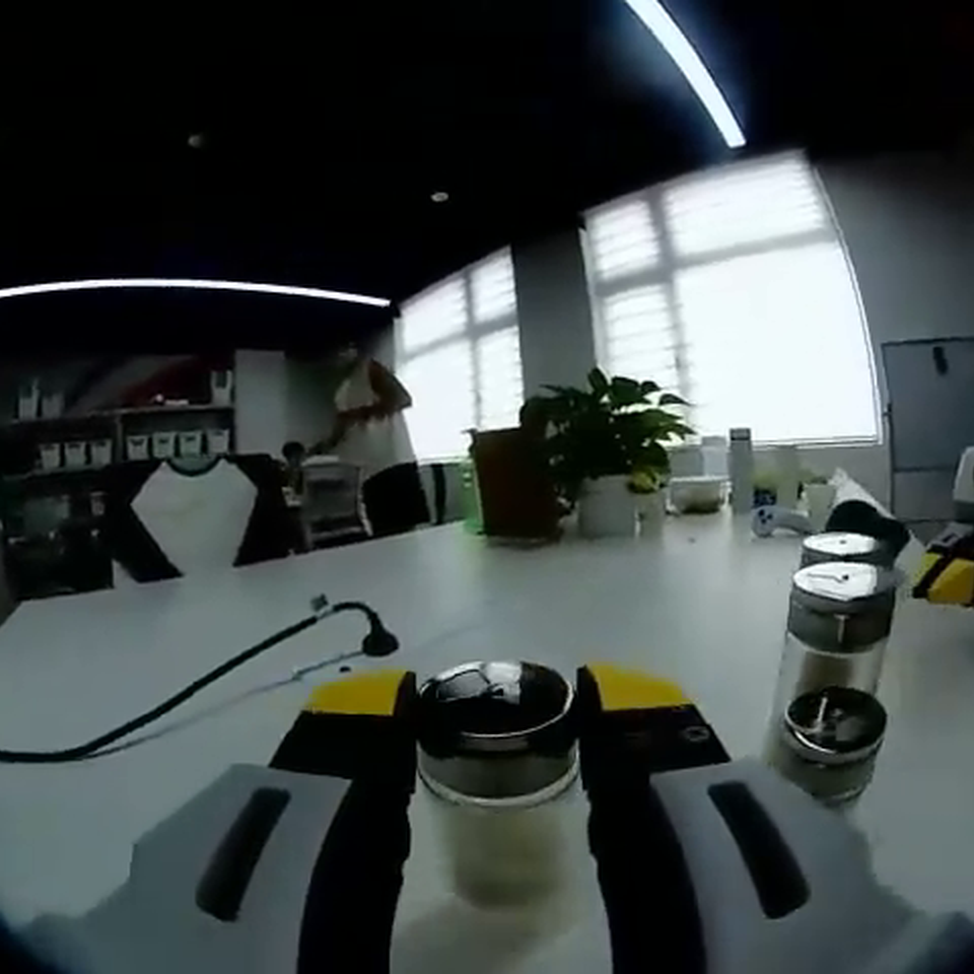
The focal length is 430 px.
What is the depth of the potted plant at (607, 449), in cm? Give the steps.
Real size ~ 30.7 cm
Edge pixels: (555, 479), (674, 413)
Apparent size = sqrt((674 - 555)**2 + (479 - 413)**2) = 136 px
Distance from the camera = focal length * real size / apparent size = 430 * 30.7 / 136 = 97.1 cm
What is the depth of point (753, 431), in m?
2.088
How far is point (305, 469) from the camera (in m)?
2.662
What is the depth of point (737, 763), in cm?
5.3
